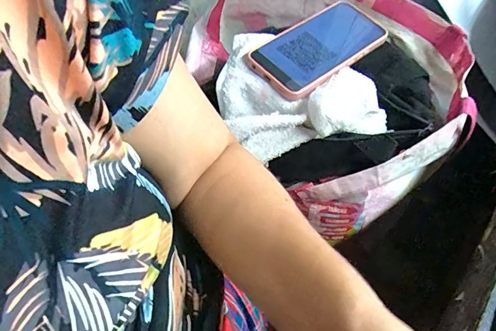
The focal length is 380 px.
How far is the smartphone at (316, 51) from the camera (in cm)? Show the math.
Edges: (267, 81), (369, 17)
Physical size across the view ≈ 13.8 cm
Size in pixels = √((369 − 267)² + (81 − 17)²) = 120 px
Distance from the camera = focal length × physical size ÷ size in pixels = 380 × 13.8 ÷ 120 = 43.7 cm
